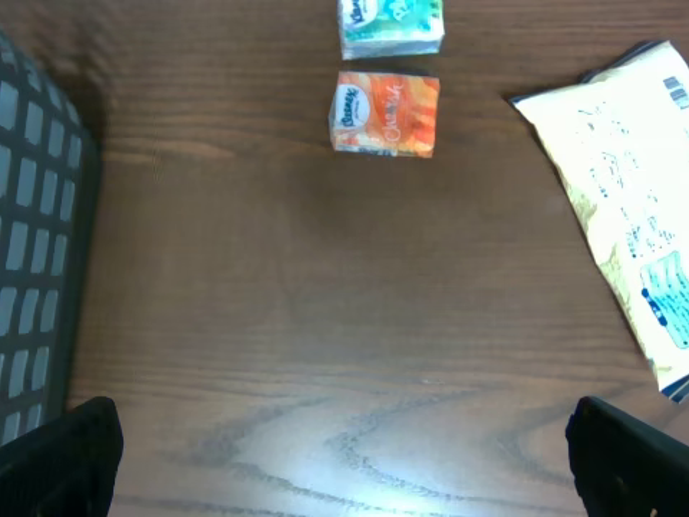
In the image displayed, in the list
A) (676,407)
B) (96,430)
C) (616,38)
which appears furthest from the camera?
(616,38)

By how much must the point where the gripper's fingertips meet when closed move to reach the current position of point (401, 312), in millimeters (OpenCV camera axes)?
(43, 5, 243)

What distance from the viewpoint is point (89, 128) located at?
363mm

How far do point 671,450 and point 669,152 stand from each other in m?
0.343

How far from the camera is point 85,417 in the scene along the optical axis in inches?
3.34

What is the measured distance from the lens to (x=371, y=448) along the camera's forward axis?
0.328 meters

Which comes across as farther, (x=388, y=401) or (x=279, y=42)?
(x=279, y=42)

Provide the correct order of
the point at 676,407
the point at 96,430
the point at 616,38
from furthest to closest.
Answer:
the point at 616,38 → the point at 676,407 → the point at 96,430

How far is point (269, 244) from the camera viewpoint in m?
0.347

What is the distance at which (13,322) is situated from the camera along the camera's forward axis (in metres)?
0.256

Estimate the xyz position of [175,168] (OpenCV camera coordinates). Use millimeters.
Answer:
(-130, -69, 357)

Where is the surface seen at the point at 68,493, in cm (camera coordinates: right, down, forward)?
(-5.0, 4.2, 8.2)

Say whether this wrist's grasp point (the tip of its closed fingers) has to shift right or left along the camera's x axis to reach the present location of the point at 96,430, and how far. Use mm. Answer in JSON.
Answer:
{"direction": "left", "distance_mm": 46}

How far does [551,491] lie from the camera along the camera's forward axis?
0.320 meters

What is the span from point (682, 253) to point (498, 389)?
6.39 inches

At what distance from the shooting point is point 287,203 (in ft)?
1.149

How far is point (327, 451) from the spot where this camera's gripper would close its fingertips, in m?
0.255

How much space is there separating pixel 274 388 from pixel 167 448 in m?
0.089

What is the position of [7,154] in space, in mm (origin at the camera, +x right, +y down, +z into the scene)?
(-176, -54, 238)

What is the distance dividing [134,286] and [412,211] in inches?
8.49

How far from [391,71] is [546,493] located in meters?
0.325

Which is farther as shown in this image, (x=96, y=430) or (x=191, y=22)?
(x=191, y=22)

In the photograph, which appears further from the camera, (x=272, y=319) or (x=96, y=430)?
(x=272, y=319)

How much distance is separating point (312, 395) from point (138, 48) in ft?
1.000

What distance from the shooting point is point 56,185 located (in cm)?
28.6

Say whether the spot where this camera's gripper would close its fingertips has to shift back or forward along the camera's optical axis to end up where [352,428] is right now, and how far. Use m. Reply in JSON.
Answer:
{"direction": "forward", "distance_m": 0.235}

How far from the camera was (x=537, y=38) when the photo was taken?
1.177ft
